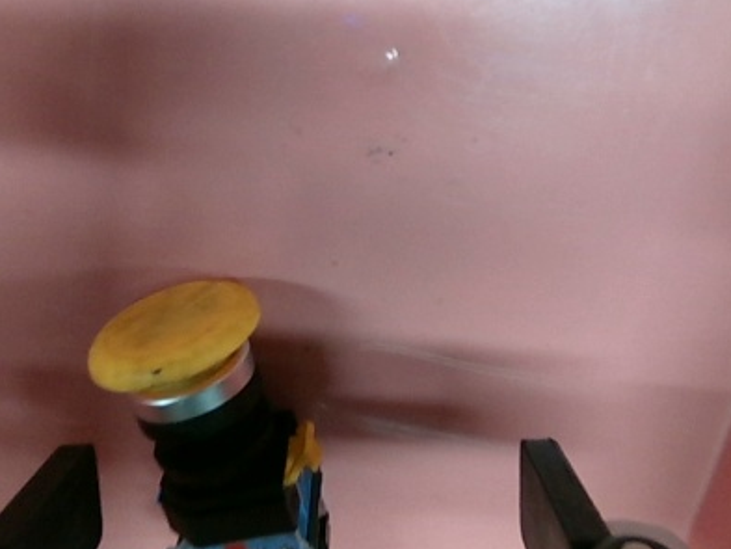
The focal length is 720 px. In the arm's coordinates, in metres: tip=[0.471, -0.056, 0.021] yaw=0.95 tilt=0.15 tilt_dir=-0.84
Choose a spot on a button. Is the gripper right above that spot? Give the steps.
Button: pixel (216, 460)
Going straight down, the gripper lands at: (316, 445)
Offset right in the image ≈ -0.020 m
Offset up in the image ≈ 0.006 m, ignoring height (the point only appears below the landing spot because of the viewpoint)
Image right, in the arm's axes = (cos(yaw), sin(yaw)) = (cos(0.95), sin(0.95)) = (0.582, 0.813)
Image up, in the arm's axes = (-sin(yaw), cos(yaw)) = (-0.813, 0.582)
Move = offset right × image right + offset up × image up = -0.020 × (0.582, 0.813) + 0.006 × (-0.813, 0.582) = (-0.017, -0.013) m
Goal = tip + move = (0.471, -0.056) + (-0.017, -0.013) = (0.454, -0.069) m
Distance to move = √((-0.017)² + (-0.013)²) = 0.021 m
Lined up (within 0.02 m)? 0.021 ≥ 0.02, so no
